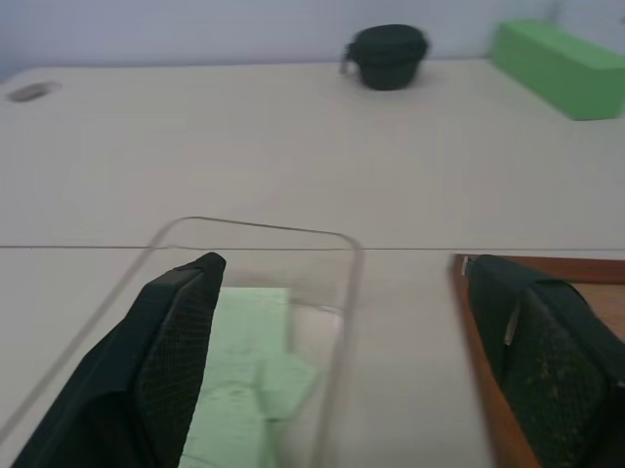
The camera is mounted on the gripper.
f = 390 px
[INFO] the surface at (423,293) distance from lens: 8.6 inches
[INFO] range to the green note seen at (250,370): 7.0 inches
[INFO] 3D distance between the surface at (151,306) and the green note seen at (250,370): 4.8 inches
